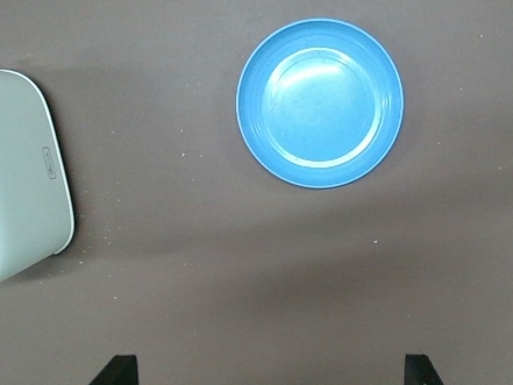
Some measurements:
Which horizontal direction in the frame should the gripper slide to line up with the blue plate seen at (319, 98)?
right
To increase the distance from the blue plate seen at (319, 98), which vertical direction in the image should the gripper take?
down
